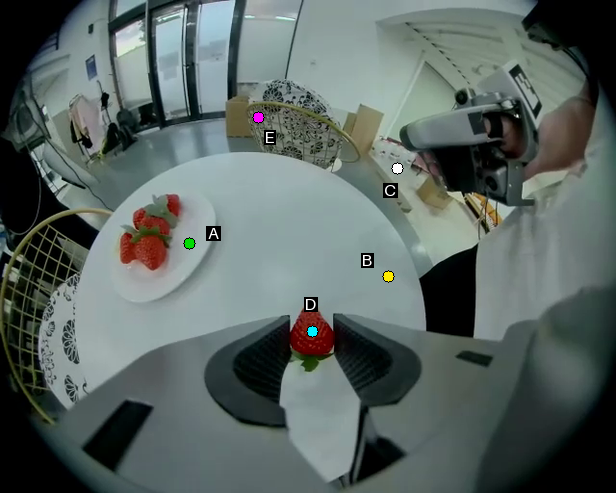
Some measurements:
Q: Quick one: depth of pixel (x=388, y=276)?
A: Approx. 0.166 m.
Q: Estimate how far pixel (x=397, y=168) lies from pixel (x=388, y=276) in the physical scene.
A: Approx. 3.806 m.
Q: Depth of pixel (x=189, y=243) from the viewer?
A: Approx. 0.129 m.
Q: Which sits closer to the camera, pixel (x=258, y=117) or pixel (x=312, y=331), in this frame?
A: Pixel (x=312, y=331).
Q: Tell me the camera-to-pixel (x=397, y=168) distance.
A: Approx. 2.875 m.
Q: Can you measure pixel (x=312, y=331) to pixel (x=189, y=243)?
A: Approx. 0.149 m.
